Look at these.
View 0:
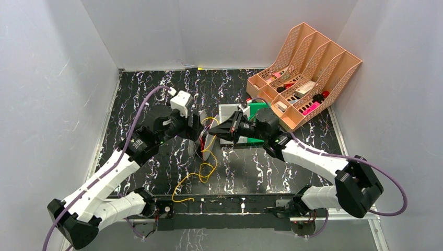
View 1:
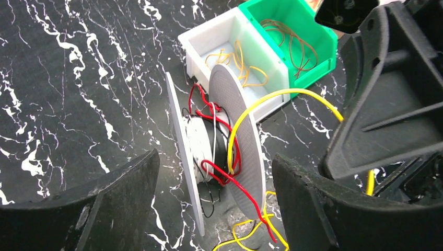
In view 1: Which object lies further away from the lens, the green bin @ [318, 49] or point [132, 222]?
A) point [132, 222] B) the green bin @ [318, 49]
B

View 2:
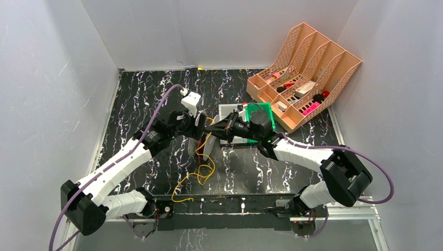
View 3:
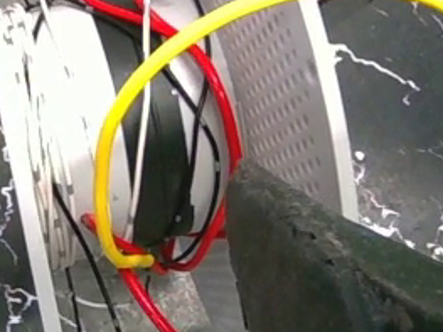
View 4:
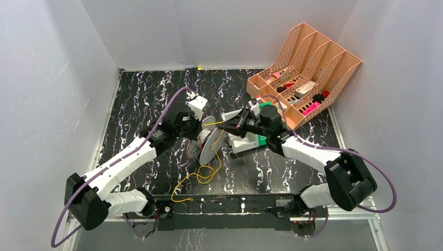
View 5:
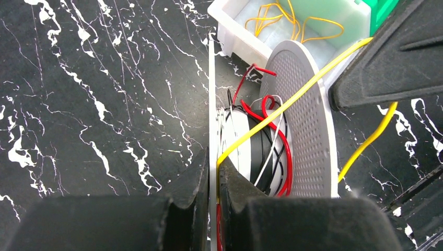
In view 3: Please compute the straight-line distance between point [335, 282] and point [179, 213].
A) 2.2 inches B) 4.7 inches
B

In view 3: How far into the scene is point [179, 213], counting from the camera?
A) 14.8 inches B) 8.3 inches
B

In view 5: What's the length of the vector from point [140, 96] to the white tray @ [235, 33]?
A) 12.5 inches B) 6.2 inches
B

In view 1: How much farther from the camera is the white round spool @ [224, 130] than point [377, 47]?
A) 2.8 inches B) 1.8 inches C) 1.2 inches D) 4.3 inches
D

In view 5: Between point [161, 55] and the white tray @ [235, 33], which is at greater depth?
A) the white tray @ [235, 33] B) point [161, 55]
B

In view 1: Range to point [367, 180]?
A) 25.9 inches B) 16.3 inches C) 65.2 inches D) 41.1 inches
B

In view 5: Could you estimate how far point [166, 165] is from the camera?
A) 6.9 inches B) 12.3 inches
B

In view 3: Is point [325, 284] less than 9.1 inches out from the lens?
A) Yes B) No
A

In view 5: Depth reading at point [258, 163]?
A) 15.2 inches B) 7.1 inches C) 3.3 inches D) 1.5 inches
B

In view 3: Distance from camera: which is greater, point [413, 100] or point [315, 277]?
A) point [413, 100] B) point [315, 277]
A

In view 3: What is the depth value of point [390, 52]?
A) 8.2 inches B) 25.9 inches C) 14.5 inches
C

